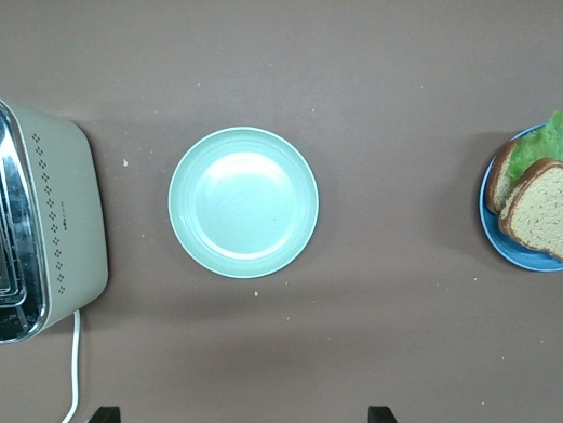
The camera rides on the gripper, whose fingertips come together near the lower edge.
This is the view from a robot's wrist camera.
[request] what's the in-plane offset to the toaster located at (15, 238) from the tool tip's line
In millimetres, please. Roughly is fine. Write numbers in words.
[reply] Two hundred forty millimetres left and fifty-eight millimetres up.
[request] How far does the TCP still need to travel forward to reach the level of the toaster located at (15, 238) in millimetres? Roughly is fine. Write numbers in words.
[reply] Two hundred forty-five millimetres.
